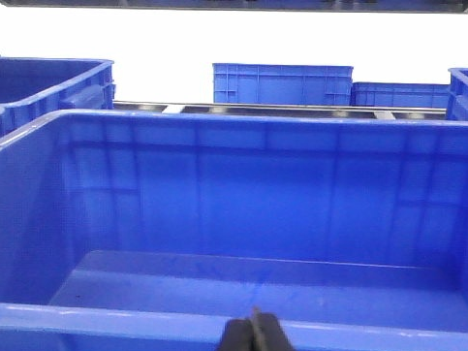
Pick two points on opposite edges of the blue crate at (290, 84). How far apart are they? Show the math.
True span ≈ 42.2 cm
Edge pixels: (214, 82), (350, 86)
Apparent span = √((350 - 214)² + (86 - 82)²) = 136 px
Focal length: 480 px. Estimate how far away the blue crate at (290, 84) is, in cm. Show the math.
Depth = focal length · true span / apparent span = 480 · 42.2 / 136 = 148.9 cm
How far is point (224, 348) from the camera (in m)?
0.10
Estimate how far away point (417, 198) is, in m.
0.48
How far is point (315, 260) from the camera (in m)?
0.52
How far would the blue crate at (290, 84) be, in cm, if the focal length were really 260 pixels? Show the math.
Depth = focal length · true span / apparent span = 260 · 42.2 / 136 = 80.7 cm
